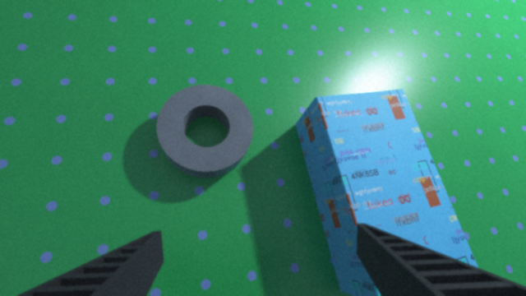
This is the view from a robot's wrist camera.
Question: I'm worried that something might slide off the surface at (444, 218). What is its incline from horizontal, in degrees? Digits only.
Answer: 0

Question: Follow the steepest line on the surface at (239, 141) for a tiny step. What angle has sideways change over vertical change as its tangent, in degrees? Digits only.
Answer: 90

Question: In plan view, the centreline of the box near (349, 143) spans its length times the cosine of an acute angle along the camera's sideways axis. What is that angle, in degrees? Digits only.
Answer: 78

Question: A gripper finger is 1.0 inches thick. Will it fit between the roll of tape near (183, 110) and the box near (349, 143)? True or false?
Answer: true

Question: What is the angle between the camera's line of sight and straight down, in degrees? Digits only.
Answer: 23

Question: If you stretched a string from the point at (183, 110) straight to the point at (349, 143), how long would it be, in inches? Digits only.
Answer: 4.5

